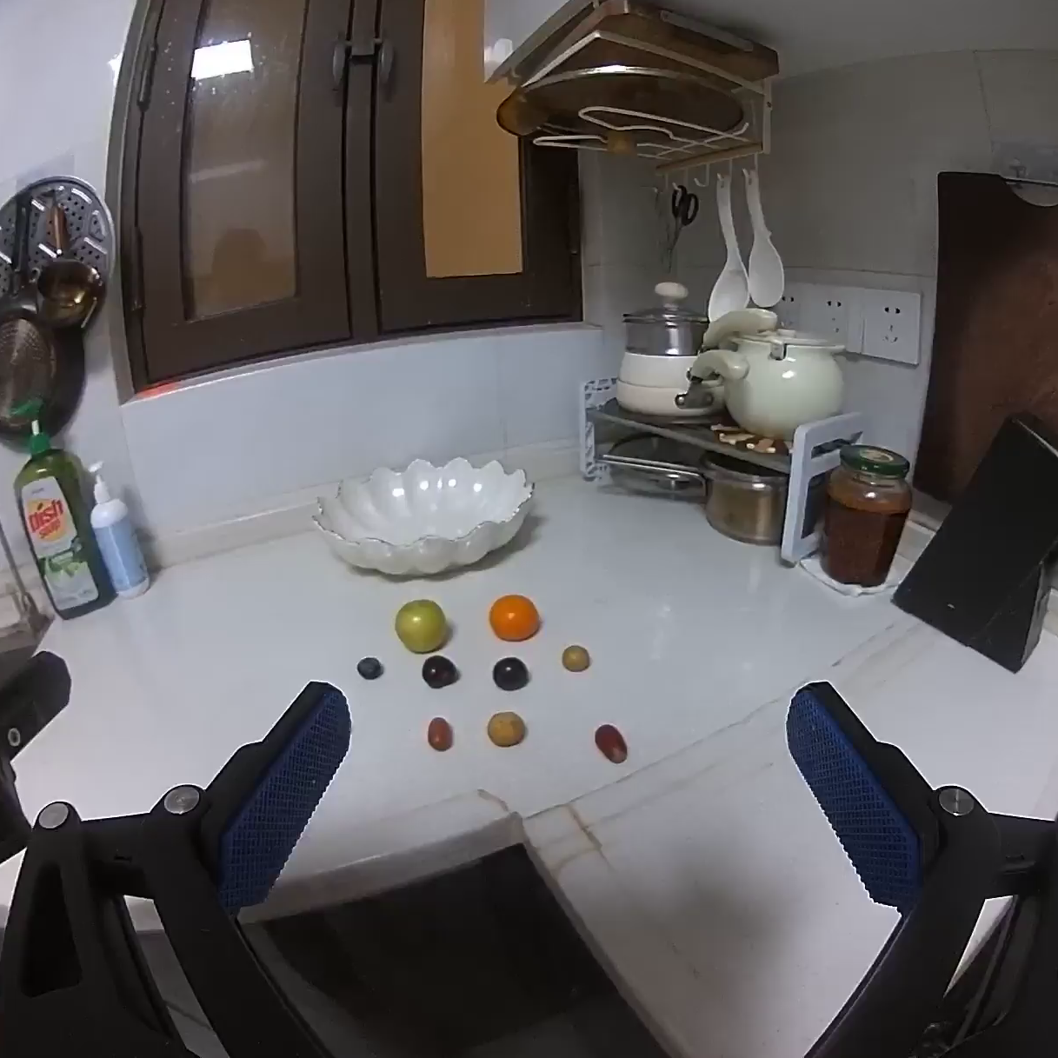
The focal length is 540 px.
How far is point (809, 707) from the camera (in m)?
0.099
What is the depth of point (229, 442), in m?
0.645
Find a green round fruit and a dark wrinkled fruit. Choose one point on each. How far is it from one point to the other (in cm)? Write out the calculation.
Green round fruit: pixel (422, 628), depth ≈ 45.8 cm
Dark wrinkled fruit: pixel (509, 675), depth ≈ 42.2 cm
Offset in the image plane ≈ 8.7 cm
Depth offset = 45.8 - 42.2 = 3.6 cm
Straight-line distance = sqrt(offset in the image plane^2 + depth offset^2) = sqrt(8.7^2 + 3.6^2) = 9.4 cm
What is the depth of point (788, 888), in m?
0.243
